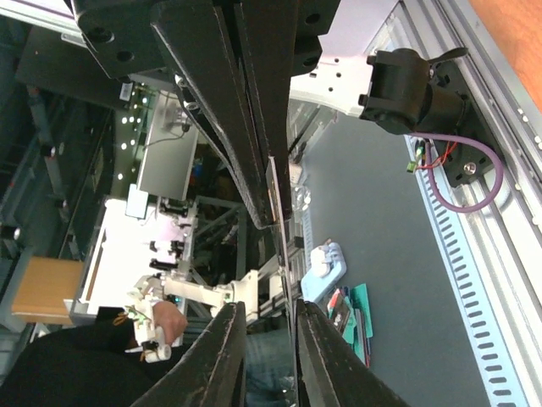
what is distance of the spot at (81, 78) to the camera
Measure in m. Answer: 0.75m
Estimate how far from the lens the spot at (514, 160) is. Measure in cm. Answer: 37cm
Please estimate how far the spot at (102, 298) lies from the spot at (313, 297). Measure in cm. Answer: 322cm
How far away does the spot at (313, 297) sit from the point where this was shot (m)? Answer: 0.69m
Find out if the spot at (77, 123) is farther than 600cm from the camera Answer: no
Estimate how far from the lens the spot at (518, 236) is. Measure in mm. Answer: 347mm
